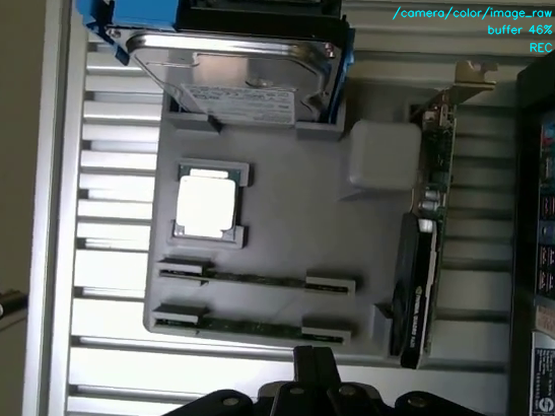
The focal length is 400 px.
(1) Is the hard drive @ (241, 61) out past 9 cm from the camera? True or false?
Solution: True.
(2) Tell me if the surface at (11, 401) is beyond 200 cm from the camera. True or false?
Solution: False.
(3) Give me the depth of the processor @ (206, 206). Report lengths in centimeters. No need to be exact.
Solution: 30 cm.
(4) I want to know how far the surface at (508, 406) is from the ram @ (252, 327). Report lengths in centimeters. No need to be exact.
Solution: 20 cm.
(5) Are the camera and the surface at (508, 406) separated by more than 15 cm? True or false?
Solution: True.
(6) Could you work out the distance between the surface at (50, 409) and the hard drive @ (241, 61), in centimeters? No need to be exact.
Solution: 32 cm.
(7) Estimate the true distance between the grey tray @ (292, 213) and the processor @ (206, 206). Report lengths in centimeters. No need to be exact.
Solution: 7 cm.
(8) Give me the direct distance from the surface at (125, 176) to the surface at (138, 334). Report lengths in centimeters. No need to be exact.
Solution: 13 cm.
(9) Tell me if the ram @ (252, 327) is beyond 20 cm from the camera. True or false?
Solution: True.
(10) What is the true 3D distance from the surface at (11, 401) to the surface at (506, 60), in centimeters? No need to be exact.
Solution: 151 cm.
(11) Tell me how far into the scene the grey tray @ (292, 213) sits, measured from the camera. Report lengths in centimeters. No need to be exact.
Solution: 31 cm.
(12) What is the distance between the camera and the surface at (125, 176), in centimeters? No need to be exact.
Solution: 32 cm.
